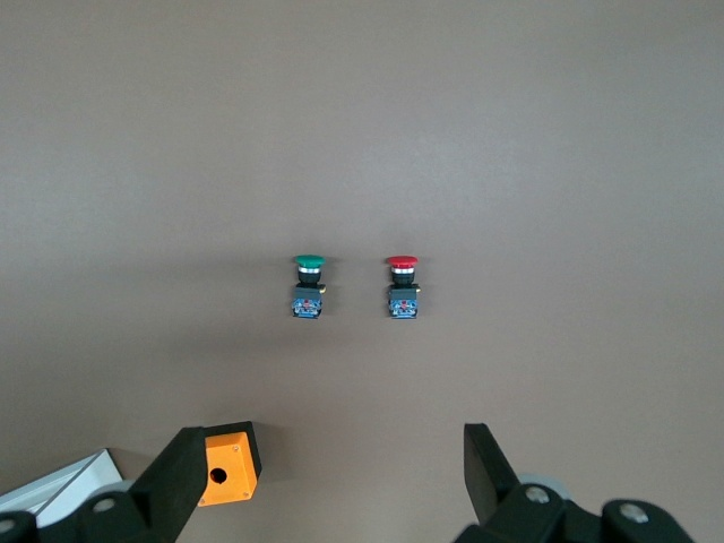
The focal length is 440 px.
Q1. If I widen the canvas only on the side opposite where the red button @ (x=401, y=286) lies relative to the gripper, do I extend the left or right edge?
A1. left

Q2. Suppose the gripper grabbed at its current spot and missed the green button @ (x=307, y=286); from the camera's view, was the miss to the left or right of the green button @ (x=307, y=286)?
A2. right

